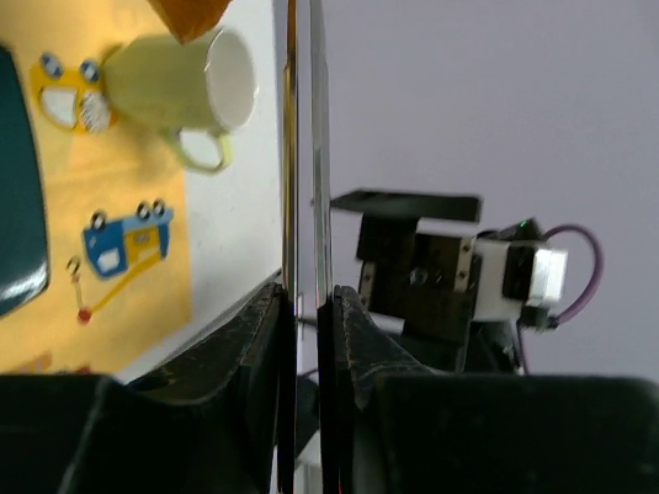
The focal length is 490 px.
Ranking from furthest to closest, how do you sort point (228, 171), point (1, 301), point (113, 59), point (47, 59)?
point (228, 171)
point (113, 59)
point (47, 59)
point (1, 301)

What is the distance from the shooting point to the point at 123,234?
444mm

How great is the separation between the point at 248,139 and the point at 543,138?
1.341 ft

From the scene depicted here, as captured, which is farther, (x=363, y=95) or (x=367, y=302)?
(x=363, y=95)

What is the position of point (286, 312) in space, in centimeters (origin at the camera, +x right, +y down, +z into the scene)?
(-1.1, 1.6, 12.1)

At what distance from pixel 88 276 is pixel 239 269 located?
26.9 centimetres

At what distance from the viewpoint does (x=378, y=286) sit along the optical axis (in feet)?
1.313

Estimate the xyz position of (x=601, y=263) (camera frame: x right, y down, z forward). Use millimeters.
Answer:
(370, 22, 655)

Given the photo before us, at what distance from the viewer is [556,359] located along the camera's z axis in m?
0.751

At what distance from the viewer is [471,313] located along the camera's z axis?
0.363 m

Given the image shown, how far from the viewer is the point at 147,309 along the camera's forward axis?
1.601 ft

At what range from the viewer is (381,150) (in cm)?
75.0

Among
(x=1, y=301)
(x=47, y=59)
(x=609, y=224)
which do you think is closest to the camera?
(x=1, y=301)

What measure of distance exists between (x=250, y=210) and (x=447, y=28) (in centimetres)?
37.5

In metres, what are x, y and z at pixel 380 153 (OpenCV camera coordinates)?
(0.078, -0.146, 0.751)

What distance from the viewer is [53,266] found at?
375 millimetres

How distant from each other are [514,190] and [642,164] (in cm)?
16.3

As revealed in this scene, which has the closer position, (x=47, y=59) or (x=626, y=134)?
(x=47, y=59)

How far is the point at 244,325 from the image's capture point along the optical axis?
0.347 ft

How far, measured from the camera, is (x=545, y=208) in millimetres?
692

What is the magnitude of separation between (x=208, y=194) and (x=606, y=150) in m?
0.527

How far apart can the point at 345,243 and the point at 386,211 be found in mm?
449
